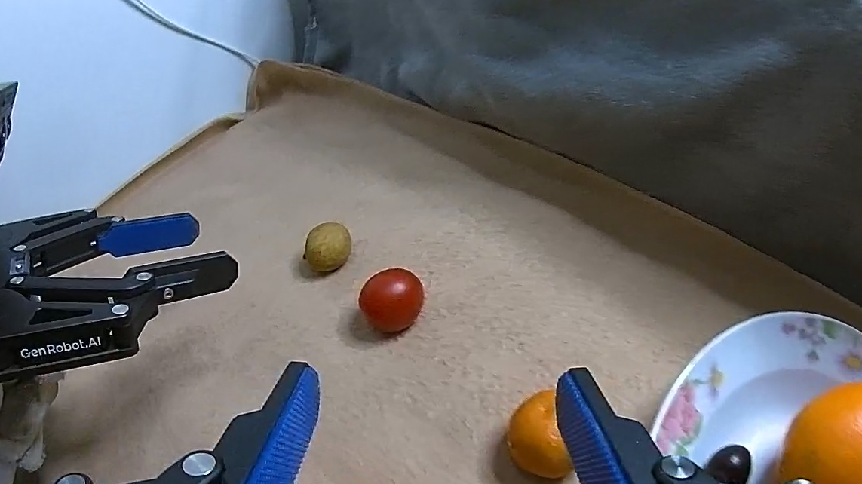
### Would the flowered white plate at 741,390 sit on the right once the photo is rotated through 180 degrees?
No

### Rotate the picture 90 degrees anticlockwise: which edge, bottom or top, is the flowered white plate at 741,390 now closer to?
Top

